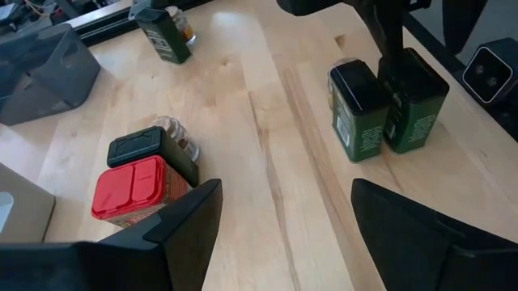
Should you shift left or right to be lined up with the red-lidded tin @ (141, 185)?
Left.

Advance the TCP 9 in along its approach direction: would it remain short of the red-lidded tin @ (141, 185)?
No.

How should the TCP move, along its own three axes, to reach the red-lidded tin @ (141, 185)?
4.3 in left / 1.9 in down / 3.8 in forward.

